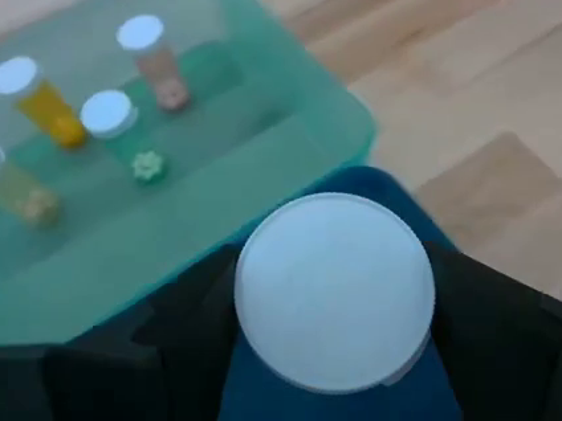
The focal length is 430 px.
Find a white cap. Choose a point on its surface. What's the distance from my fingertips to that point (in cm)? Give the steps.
Where the fingertips would meet: at (327, 262), depth ≈ 11.0 cm
White cap: at (334, 277), depth ≈ 10.0 cm
Ahead = object depth - fingertip depth = 10.0 - 11.0 = -1.0 cm
Right of the fingertips ≈ 0.1 cm
Down from the fingertips ≈ 0.2 cm
Total distance = sqrt(ahead^2 + right^2 + down^2) = sqrt((-1.0)^2 + 0.1^2 + 0.2^2) = 1.0 cm
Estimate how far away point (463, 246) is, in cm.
24.3
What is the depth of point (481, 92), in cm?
28.7
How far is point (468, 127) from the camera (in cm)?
27.6
